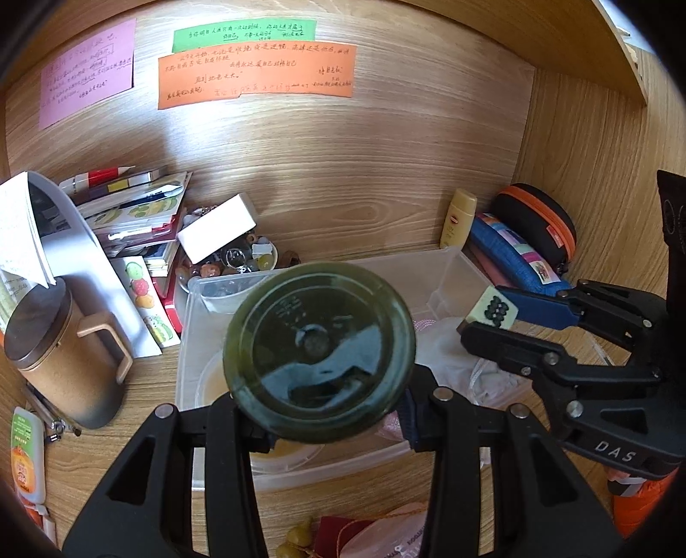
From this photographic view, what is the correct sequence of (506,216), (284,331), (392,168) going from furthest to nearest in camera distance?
1. (506,216)
2. (392,168)
3. (284,331)

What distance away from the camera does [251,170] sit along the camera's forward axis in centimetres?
25.9

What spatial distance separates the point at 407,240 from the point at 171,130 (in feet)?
1.155

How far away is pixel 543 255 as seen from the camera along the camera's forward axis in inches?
11.55

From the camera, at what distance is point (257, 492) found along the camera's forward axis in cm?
13.5

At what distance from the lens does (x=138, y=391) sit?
17.5 centimetres

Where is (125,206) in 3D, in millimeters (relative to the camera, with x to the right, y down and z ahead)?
(-183, -60, 160)

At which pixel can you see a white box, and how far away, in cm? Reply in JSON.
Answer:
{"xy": [217, 228], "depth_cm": 21.3}

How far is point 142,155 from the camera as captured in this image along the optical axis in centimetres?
19.7

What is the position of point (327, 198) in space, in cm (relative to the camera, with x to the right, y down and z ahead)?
(-1.9, -9.6, 31.2)

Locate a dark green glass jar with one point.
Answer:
(320, 352)

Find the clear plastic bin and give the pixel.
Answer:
[455, 268]

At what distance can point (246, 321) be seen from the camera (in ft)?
0.243

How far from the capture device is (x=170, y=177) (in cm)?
20.6

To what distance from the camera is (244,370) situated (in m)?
0.067

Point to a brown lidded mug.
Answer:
(64, 356)

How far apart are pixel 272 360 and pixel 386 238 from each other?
0.330 meters

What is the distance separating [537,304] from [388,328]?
0.110 meters

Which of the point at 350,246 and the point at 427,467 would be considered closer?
the point at 427,467

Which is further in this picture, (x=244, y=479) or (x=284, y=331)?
(x=284, y=331)

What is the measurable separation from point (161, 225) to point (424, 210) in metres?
0.340
